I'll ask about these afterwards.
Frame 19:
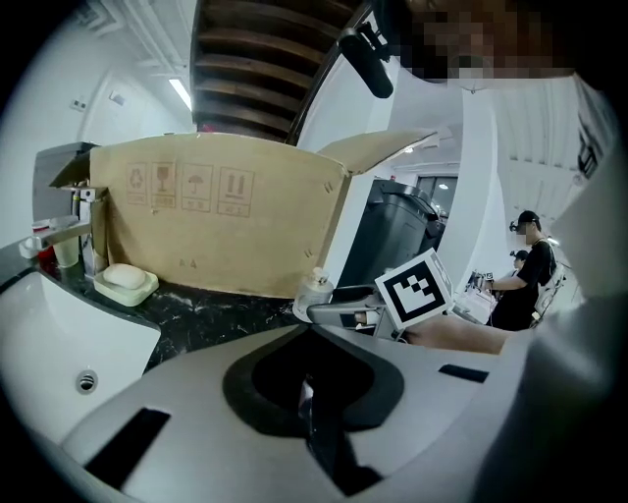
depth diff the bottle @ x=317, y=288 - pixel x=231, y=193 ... 59 millimeters
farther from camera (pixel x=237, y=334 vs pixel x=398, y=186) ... Pixel x=398, y=186
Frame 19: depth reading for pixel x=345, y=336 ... 88 millimeters
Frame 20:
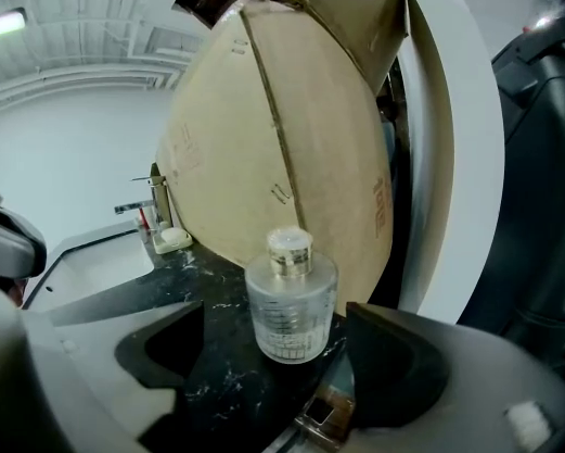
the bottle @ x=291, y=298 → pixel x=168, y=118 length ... 312 millimeters
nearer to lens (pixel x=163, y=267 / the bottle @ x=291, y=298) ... The bottle @ x=291, y=298
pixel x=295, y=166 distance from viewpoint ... 115 millimeters
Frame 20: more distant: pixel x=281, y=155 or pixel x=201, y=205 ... Pixel x=201, y=205
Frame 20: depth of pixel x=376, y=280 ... 289 millimeters
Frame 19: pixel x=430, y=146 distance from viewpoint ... 4304 millimeters
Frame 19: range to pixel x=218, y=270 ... 252 millimeters
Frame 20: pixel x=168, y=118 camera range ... 203 millimeters
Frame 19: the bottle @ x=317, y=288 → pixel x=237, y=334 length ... 151 millimeters
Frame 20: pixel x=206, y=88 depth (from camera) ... 118 millimeters
